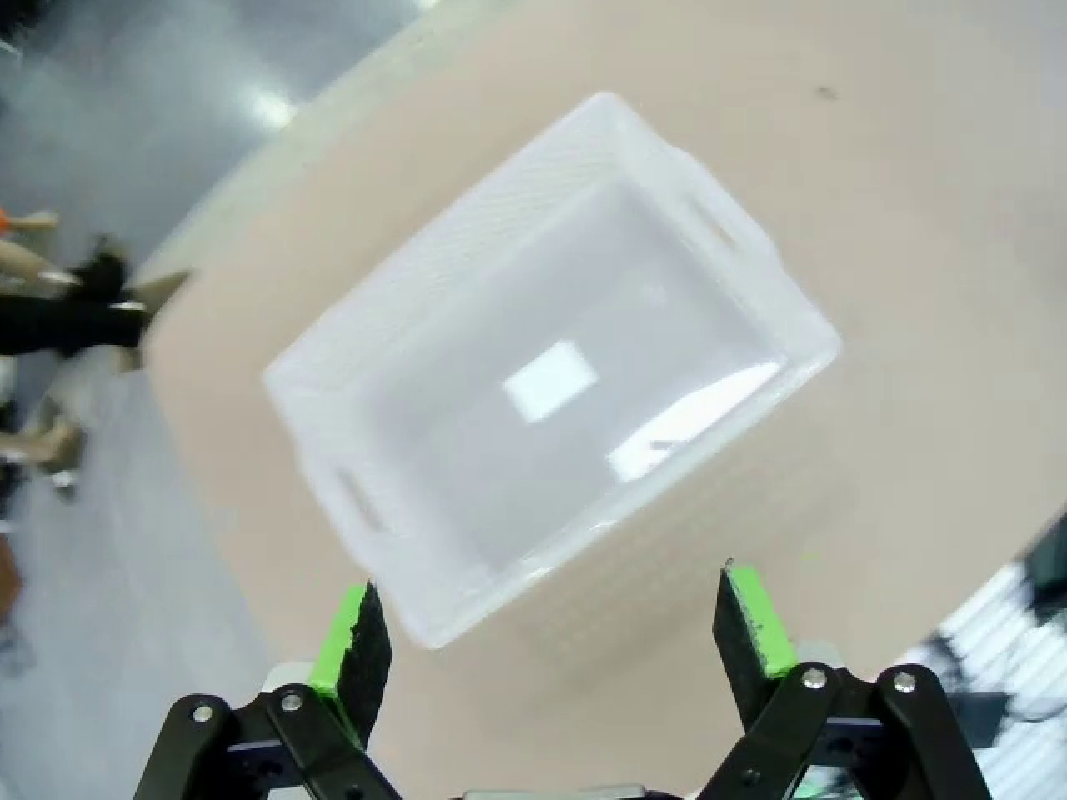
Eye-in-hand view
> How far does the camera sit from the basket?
351 mm
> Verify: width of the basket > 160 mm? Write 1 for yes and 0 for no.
1
